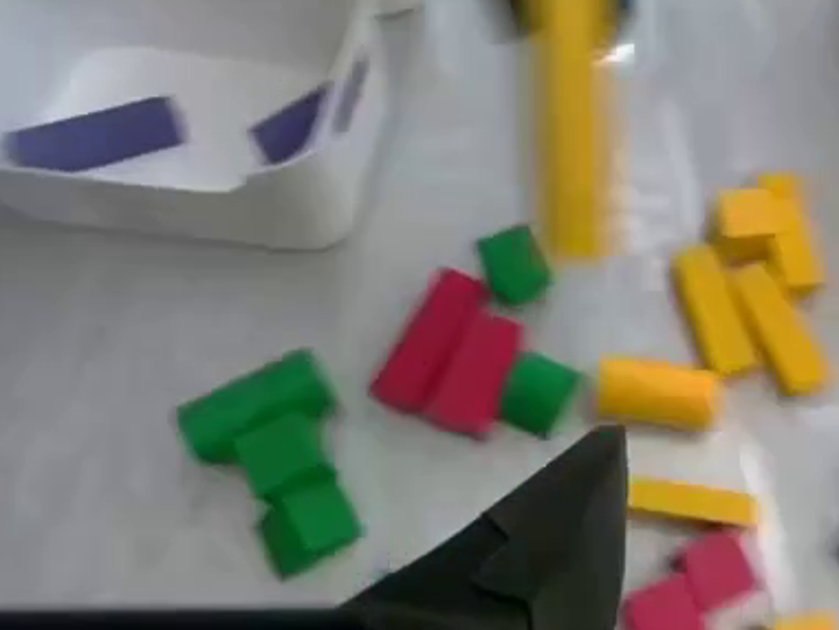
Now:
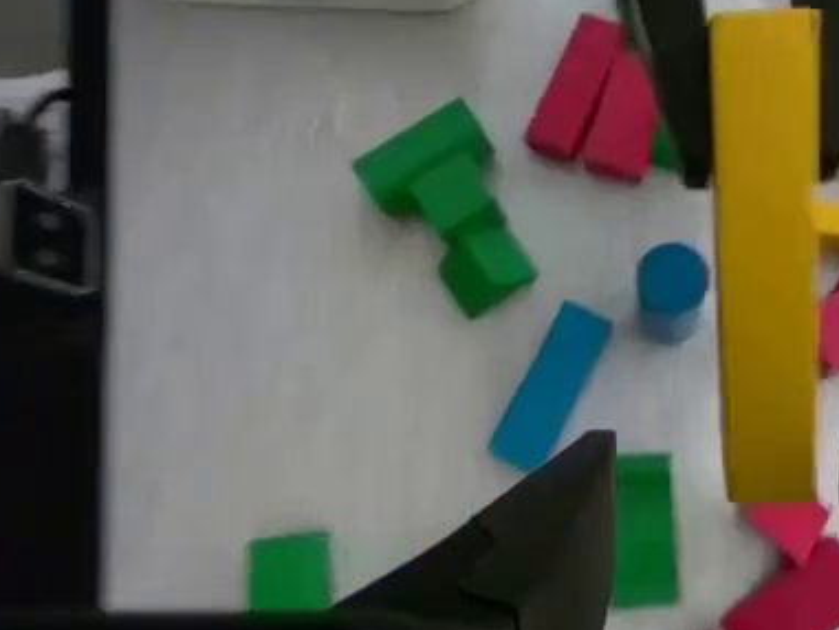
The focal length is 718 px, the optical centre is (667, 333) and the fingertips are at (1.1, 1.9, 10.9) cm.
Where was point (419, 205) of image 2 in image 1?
[241, 463]
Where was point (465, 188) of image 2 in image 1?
[293, 447]
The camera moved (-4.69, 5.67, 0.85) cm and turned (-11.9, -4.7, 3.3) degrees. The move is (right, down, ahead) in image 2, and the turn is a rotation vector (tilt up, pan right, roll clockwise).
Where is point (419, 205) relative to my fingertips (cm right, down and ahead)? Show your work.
In image 1: (241, 463)
Lens distortion: small
Corrected for the turn = (241, 463) rotated by (11.9, 4.7, -3.3) degrees = (327, 331)
Shift in y = 331 − 205 = 126 px
Pixels from centre = 331 − 333 = -2 px
Depth = (focal length × move down − pixels from centre × move ahead) / shift = (718 × 5.67 − (-2) × 0.85) / 126 = (4071.06 − (-1.7)) / 126 = 4072.76 / 126 = 32.3 cm
Right of the camera = (x − centre x) × depth / focal length = (419 − 667) × 32.3 / 718 = -11.2 cm
Down from the camera = (y − centre y) × depth / focal length = (205 − 333) × 32.3 / 718 = -5.8 cm
From the fingertips = (right, down, depth) − fingertips = (-11.2, -5.8, 32.3) − (1.1, 1.9, 10.9) = (-12.3, -7.7, 21.4) cm
Between the fingers? no
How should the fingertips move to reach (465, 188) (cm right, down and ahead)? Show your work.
In image 1: (293, 447)
Lens distortion: small
Corrected for the turn = (293, 447) rotated by (11.9, 4.7, -3.3) degrees = (372, 314)
Shift in y = 314 − 188 = 126 px
Pixels from centre = 314 − 333 = -19 px
Depth = (focal length × move down − pixels from centre × move ahead) / shift = (718 × 5.67 − (-19) × 0.85) / 126 = (4071.06 − (-16.15)) / 126 = 4087.21 / 126 = 32.4 cm
Right of the camera = (x − centre x) × depth / focal length = (465 − 667) × 32.4 / 718 = -9.1 cm
Down from the camera = (y − centre y) × depth / focal length = (188 − 333) × 32.4 / 718 = -6.5 cm
From the fingertips = (right, down, depth) − fingertips = (-9.1, -6.5, 32.4) − (1.1, 1.9, 10.9) = (-10.2, -8.4, 21.5) cm
Between the fingers? no
